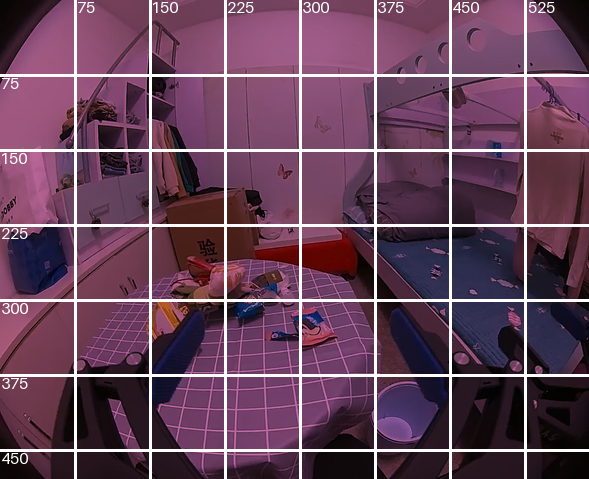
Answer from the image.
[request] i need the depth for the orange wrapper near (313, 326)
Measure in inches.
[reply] Approx. 14.3 inches.
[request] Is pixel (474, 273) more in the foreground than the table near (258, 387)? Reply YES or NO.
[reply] NO.
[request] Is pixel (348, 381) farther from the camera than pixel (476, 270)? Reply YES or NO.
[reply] NO.
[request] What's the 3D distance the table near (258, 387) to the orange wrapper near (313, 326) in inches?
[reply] Approx. 5.6 inches.
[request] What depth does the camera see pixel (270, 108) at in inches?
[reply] Approx. 63.2 inches.
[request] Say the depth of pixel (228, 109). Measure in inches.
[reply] Approx. 61.7 inches.
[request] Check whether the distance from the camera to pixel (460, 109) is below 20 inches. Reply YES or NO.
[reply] NO.
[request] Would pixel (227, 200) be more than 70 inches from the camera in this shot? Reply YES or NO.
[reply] NO.
